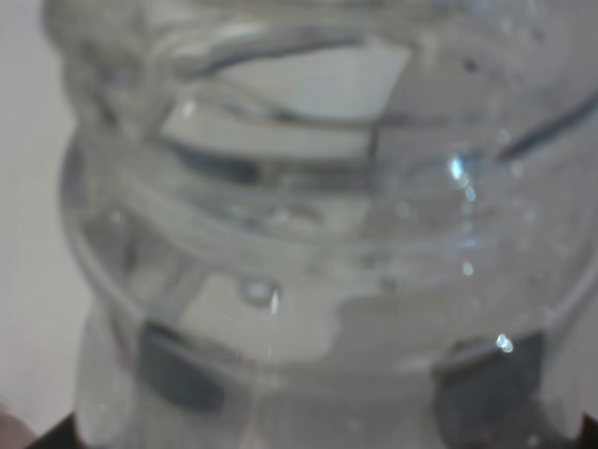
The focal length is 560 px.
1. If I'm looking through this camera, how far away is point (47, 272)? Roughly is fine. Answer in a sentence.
The estimated depth of point (47, 272) from the camera is 289 millimetres.
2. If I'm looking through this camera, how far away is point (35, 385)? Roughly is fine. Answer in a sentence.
The estimated depth of point (35, 385) from the camera is 336 millimetres.
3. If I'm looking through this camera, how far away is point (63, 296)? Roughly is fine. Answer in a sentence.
The estimated depth of point (63, 296) from the camera is 313 millimetres.
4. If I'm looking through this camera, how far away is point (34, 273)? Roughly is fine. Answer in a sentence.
The estimated depth of point (34, 273) from the camera is 280 millimetres.
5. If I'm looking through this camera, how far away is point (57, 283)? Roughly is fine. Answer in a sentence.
The estimated depth of point (57, 283) from the camera is 302 millimetres.
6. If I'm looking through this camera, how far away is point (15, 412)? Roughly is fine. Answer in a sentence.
The estimated depth of point (15, 412) from the camera is 330 millimetres.
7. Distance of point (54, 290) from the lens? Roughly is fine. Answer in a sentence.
Point (54, 290) has a depth from the camera of 303 millimetres.
